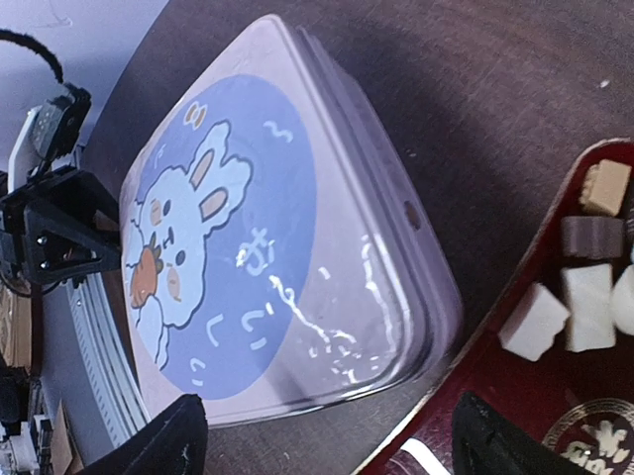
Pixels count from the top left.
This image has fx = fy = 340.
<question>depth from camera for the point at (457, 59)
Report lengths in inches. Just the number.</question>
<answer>6.3</answer>
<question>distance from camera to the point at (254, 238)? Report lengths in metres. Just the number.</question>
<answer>0.122</answer>
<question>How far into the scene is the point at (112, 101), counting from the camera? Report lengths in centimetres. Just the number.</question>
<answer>45.4</answer>
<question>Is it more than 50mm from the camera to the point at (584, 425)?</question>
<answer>Yes</answer>
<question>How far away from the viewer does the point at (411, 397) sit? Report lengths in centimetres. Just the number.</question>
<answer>14.7</answer>
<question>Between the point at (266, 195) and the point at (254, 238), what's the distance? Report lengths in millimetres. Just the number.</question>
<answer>17</answer>
